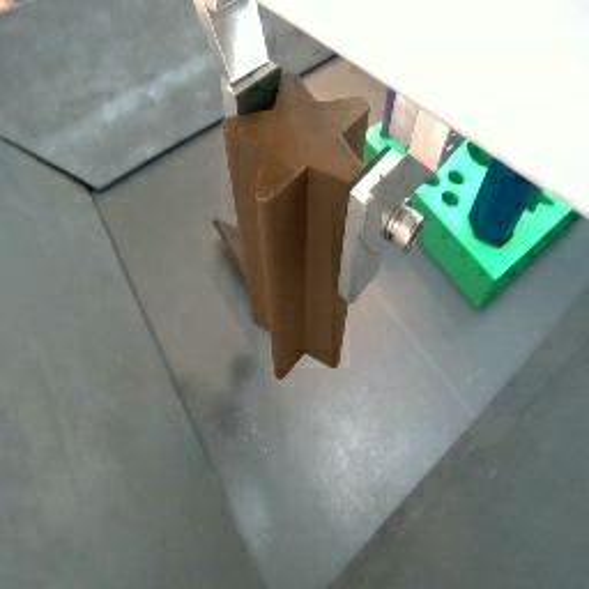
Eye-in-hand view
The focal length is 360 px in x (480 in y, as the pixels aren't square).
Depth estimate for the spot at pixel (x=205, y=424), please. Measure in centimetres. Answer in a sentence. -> Seen from the camera, the spot at pixel (x=205, y=424) lies at a depth of 39.1 centimetres.
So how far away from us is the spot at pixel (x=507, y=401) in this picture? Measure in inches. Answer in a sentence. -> In this image, the depth of the spot at pixel (x=507, y=401) is roughly 14.6 inches.
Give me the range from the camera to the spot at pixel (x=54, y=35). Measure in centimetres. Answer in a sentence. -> The camera sees the spot at pixel (x=54, y=35) at a depth of 50.4 centimetres.
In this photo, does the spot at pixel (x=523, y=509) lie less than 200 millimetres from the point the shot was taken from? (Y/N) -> N
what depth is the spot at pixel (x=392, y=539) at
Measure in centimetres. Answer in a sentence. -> The estimated depth of the spot at pixel (x=392, y=539) from the camera is 32.0 centimetres.
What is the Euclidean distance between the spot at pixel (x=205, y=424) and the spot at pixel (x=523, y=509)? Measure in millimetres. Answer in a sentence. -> The distance of the spot at pixel (x=205, y=424) from the spot at pixel (x=523, y=509) is about 297 millimetres.
